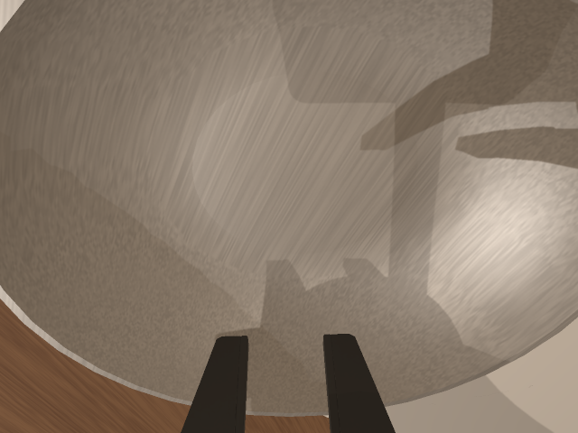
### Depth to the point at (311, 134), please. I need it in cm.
15.3 cm

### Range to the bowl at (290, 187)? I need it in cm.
16.6 cm

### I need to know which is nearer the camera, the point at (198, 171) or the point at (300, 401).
the point at (198, 171)

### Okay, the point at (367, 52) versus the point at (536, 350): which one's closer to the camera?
the point at (367, 52)

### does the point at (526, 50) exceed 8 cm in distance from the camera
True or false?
true

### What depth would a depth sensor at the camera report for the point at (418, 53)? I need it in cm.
13.4 cm

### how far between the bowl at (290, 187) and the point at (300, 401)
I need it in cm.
8.9 cm

